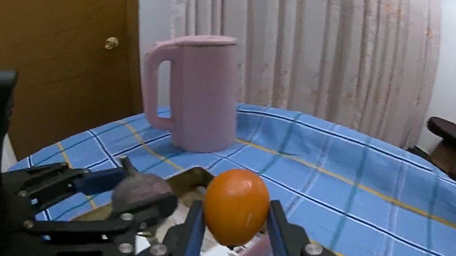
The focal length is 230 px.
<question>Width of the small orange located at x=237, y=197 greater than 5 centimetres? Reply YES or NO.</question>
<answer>NO.</answer>
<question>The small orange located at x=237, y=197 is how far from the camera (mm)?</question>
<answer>105 millimetres.</answer>
